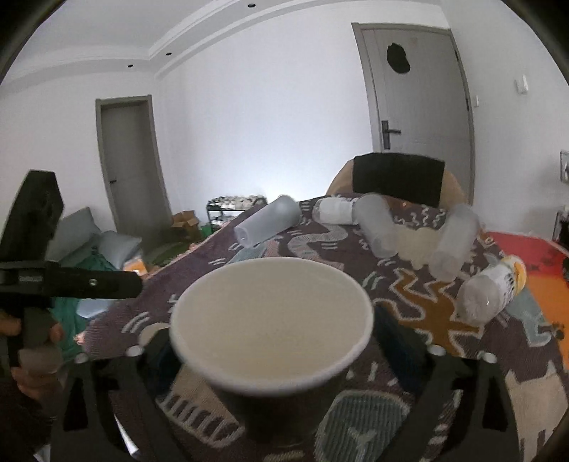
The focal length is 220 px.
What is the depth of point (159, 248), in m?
2.538
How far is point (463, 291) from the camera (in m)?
0.190
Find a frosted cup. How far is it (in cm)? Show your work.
Location: (283, 214)
Edges: (235, 236), (298, 205)
Size in the image = √((298 − 235)² + (236 − 205)²) = 70 px
True size ≈ 16.9 cm
Distance from the camera = focal length × true size ÷ size in the image = 220 × 16.9 ÷ 70 = 53.1 cm
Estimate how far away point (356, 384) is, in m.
0.165
